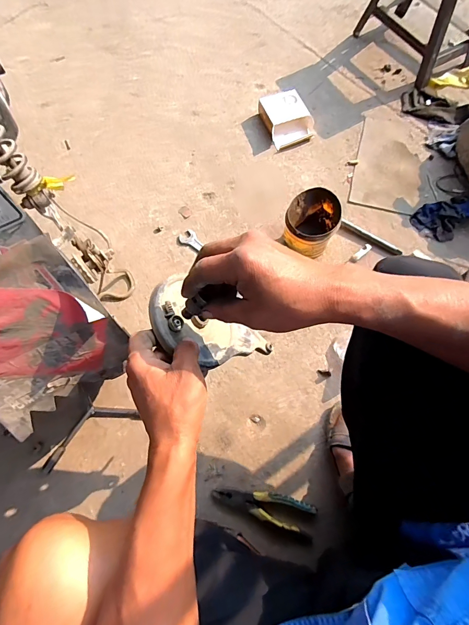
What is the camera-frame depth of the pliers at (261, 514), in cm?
60.6
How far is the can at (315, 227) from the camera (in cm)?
76.2
